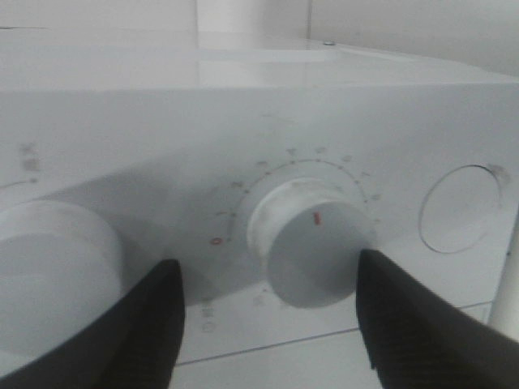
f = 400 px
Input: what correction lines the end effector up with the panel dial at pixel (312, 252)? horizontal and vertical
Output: right: 1.5 centimetres, up: 1.2 centimetres
